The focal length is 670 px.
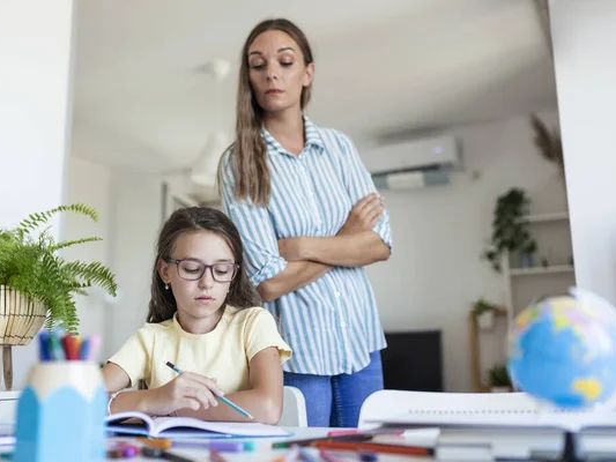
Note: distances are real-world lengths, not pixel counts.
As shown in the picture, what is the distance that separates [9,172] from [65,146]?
0.22 metres

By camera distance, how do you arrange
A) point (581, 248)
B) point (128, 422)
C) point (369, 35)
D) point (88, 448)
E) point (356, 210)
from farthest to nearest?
1. point (369, 35)
2. point (581, 248)
3. point (356, 210)
4. point (128, 422)
5. point (88, 448)

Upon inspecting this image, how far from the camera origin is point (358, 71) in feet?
15.1

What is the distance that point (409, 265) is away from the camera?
5.85m

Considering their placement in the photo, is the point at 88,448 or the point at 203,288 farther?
the point at 203,288

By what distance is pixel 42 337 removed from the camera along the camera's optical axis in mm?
497

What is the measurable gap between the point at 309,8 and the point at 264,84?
7.36 feet

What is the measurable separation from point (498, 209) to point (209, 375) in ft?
14.7

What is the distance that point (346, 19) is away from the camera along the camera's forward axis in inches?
153

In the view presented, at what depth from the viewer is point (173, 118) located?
5352 mm

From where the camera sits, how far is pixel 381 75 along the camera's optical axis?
465 cm

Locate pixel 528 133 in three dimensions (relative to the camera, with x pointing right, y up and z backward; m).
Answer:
(1.80, 0.80, -5.53)

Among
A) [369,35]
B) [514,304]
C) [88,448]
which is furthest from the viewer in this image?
[514,304]

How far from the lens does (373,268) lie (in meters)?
5.98

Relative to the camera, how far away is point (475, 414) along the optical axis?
0.70 meters

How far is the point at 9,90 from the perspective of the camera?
201 cm

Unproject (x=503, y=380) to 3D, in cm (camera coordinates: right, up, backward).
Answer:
(145, -111, -502)

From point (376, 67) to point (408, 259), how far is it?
6.33 feet

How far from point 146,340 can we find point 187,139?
4.61 meters

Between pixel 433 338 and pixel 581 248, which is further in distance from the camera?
pixel 433 338

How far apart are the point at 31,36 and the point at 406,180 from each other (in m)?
3.90

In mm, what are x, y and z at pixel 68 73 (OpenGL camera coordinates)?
(-783, 516, -2184)

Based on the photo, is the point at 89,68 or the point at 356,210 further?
the point at 89,68
